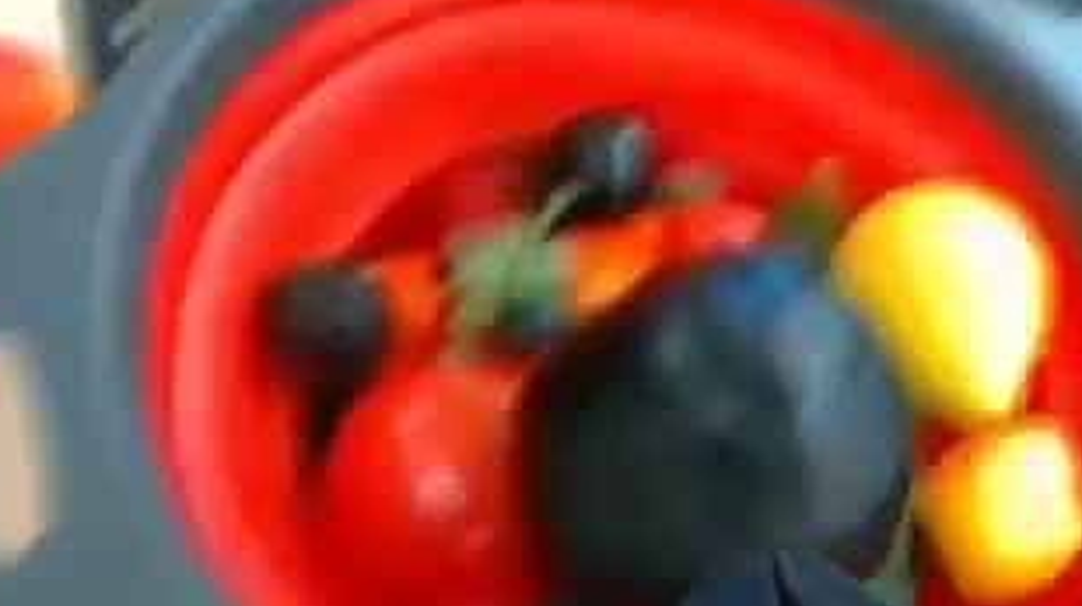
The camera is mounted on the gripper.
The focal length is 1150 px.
1. Measure the width of the dark round fruit located at (607, 141) from the image. In centimeters, please. No need to be exact. Just the number.
2
2. Depth estimate for the dark round fruit located at (607, 141), please. In centimeters, please. No need to be exact. Just the number.
24
3. How far does the yellow fruit located at (936, 264) lie from the point of view of this shot, in centimeters? No need to be exact. Just the number.
23
